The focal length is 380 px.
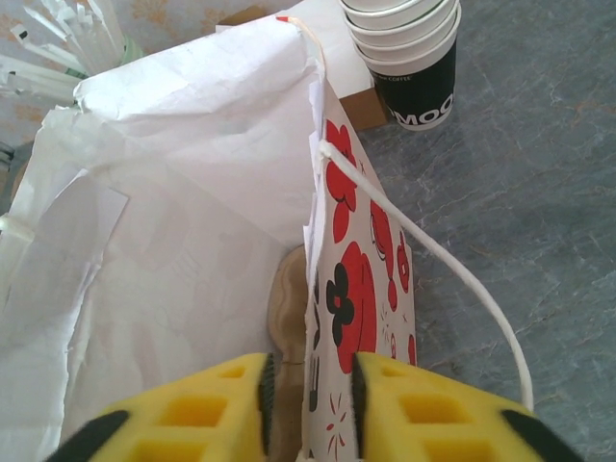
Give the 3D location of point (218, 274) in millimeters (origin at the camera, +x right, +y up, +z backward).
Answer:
(-68, -34, -273)

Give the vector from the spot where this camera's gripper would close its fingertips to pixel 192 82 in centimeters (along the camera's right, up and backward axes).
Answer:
(-5.1, 9.7, -6.5)

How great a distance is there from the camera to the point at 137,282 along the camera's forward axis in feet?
0.702

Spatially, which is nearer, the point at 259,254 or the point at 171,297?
the point at 171,297

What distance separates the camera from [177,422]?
7.0 centimetres

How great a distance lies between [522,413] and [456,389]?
11 mm

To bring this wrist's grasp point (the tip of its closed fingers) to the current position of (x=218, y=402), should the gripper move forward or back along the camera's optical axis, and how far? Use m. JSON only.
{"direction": "back", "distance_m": 0.024}

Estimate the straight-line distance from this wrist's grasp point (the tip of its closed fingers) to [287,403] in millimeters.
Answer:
229

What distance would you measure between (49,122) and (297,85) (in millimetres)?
112

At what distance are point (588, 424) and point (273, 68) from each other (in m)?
0.302

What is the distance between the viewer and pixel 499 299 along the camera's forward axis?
0.999 feet

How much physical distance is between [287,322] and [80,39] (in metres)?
0.313

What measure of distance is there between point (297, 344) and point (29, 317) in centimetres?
19.3

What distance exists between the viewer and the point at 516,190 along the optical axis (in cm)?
33.1

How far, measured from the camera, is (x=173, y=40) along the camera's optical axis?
581 mm

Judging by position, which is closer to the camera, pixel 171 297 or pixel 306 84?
pixel 306 84

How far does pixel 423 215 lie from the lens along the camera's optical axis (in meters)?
0.358

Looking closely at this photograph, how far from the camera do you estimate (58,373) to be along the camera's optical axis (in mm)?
170

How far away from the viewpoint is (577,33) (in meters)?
0.365

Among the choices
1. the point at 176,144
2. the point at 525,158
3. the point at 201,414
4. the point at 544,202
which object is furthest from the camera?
the point at 525,158

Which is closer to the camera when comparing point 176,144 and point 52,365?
point 52,365

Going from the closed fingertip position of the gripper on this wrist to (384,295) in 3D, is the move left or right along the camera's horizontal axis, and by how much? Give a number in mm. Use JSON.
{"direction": "right", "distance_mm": 38}

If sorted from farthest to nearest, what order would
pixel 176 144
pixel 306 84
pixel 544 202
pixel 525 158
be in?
1. pixel 525 158
2. pixel 544 202
3. pixel 176 144
4. pixel 306 84

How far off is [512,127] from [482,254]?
5.13 inches

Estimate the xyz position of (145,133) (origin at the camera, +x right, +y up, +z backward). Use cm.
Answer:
(-8.4, 4.8, -19.0)

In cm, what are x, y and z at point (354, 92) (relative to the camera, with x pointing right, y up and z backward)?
(4.3, 13.7, -38.0)

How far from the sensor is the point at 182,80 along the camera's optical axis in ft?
0.518
